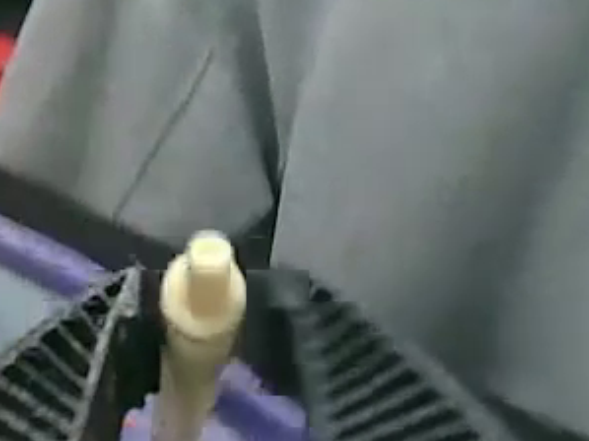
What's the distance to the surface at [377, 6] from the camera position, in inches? I'd say 24.8in.
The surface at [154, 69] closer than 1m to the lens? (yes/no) yes
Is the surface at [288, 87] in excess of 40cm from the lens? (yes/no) yes
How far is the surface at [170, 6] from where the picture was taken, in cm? Around 69.4cm.
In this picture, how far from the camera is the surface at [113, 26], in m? Looks like 0.726m.
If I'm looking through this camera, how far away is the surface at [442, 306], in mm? Close to 713mm.
